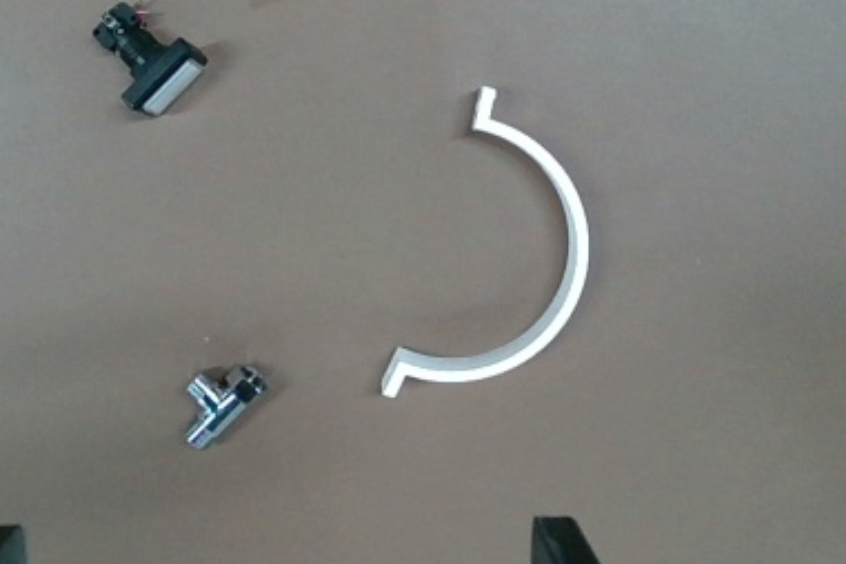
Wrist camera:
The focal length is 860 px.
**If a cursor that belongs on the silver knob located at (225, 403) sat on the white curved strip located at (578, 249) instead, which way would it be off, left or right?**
right

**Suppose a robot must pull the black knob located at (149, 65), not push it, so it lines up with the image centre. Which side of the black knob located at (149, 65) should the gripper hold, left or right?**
right

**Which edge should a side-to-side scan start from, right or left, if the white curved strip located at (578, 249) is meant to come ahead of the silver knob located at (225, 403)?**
right

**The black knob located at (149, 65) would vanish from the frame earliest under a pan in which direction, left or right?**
right

